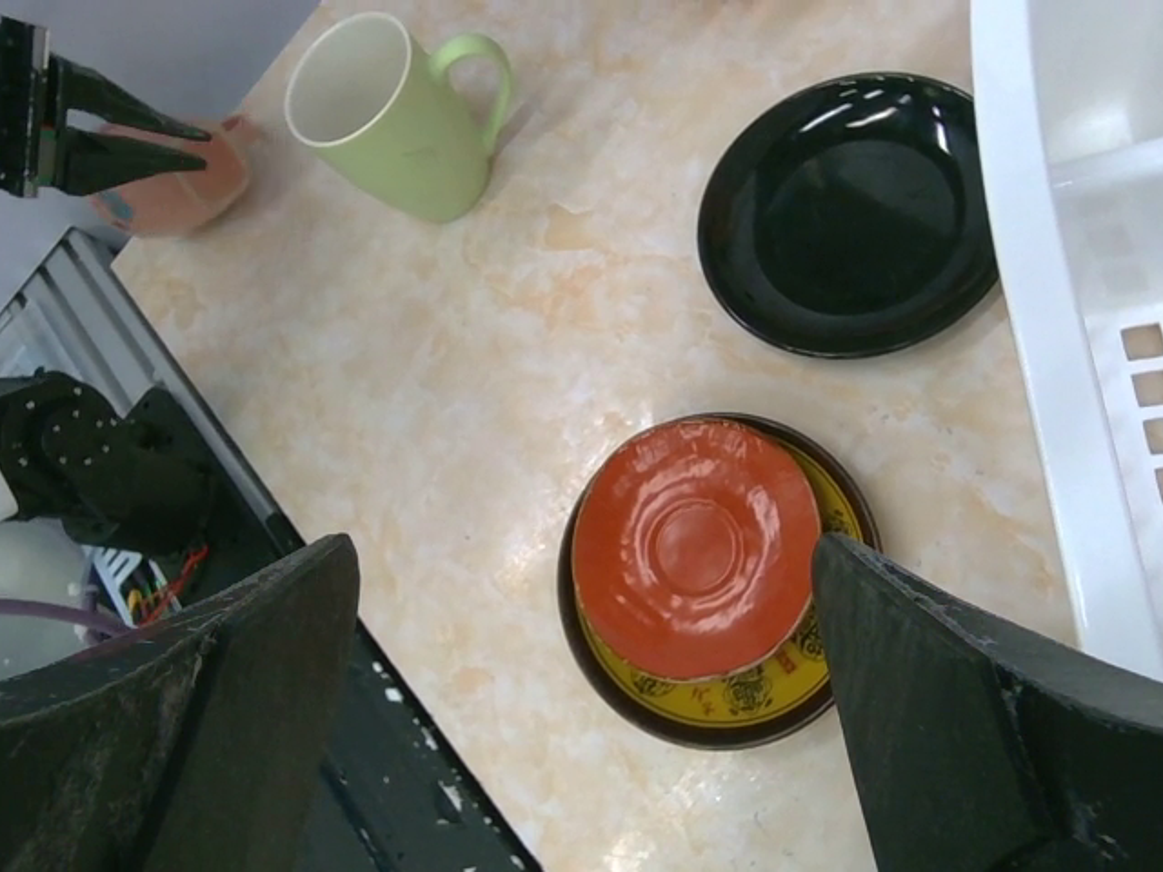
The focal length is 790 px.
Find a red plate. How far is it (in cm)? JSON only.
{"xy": [698, 513], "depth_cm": 36.5}
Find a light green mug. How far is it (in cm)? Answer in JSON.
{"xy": [351, 73], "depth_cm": 43.3}
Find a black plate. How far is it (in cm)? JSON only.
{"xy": [844, 231], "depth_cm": 38.5}
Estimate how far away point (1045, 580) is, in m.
0.321
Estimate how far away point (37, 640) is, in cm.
53.2
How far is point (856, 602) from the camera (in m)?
0.124
